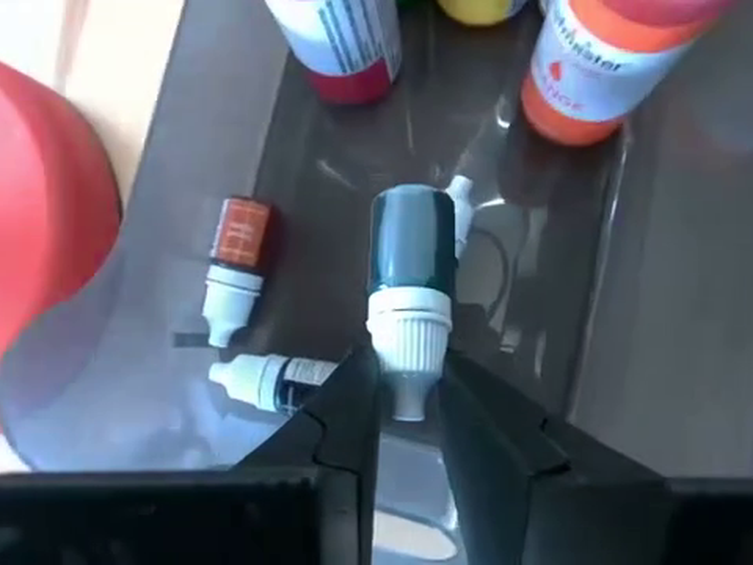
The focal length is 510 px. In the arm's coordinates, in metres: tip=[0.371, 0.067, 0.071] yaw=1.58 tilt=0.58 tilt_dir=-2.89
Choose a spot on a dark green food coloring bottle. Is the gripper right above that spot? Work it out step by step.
Dark green food coloring bottle: at (414, 250)
Spot straight below the gripper: (420, 375)
Gap right in the picture: about -0.001 m
Gap up in the picture: about 0.025 m
Picture right, in the arm's axes = (cos(yaw), sin(yaw)) = (cos(1.58), sin(1.58)) = (-0.009, 1.000)
Picture up, in the arm's axes = (-sin(yaw), cos(yaw)) = (-1.000, -0.009)
Move = gap right * picture right + gap up * picture up = -0.001 * (-0.009, 1.000) + 0.025 * (-1.000, -0.009) = (-0.025, -0.001) m
Goal = tip + move = (0.371, 0.067) + (-0.025, -0.001) = (0.346, 0.066) m
Length of the move = sqrt((-0.025)^2 + (-0.001)^2) = 0.025 m
Lined up (within 0.02 m)? 0.025 >= 0.02, so no
